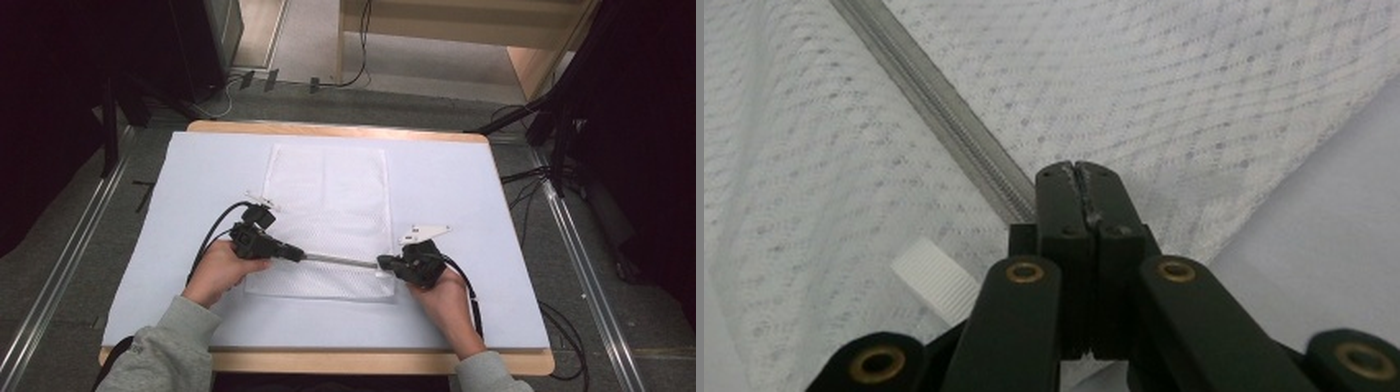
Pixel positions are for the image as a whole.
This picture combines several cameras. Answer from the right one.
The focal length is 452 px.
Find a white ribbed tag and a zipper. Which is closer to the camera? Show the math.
White ribbed tag: at (934, 275), depth ≈ 9.5 cm
Zipper: at (920, 73), depth ≈ 14.1 cm
Depths: 9.5 < 14.1
Answer: white ribbed tag
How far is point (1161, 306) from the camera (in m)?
0.062
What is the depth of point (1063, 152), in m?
0.112
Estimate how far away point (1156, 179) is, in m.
0.111
